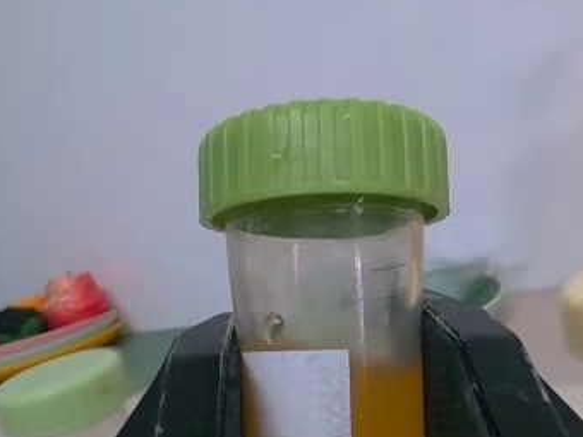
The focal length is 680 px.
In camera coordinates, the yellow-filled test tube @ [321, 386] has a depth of 7.9 cm.
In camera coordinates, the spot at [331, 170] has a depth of 7.9 cm.
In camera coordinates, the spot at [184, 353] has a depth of 8.0 cm.
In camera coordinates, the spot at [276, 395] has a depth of 8.0 cm.
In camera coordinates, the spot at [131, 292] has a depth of 74.2 cm.
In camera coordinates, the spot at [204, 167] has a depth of 8.9 cm.
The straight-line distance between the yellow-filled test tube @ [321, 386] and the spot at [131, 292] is 69.0 cm.
